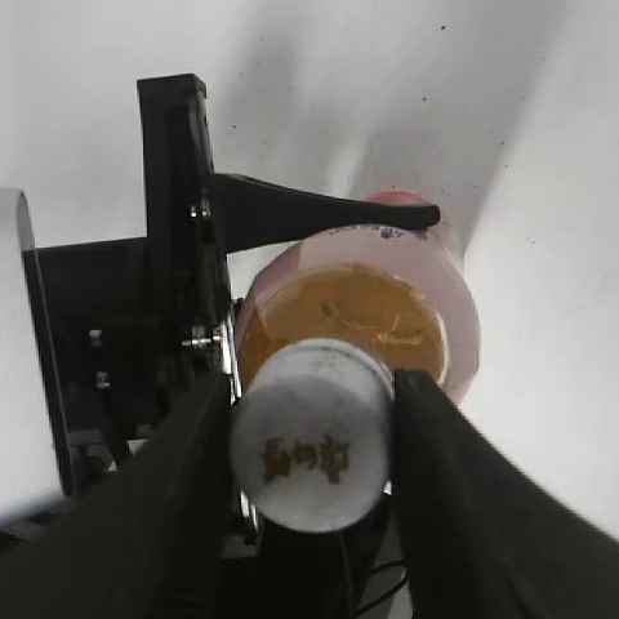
Can you estimate how wide the cap @ <312, 445> actually is? A rough figure will do. Answer: 25 mm.
What's the camera depth reading for the cap @ <312, 445>? A rough figure will do. Answer: 99 mm.
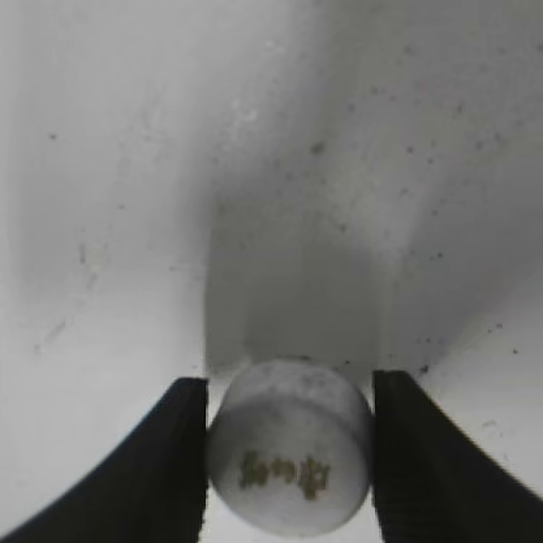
What's the camera depth reading for the cap @ <288, 445>? A rough figure will do. Answer: 104 mm.
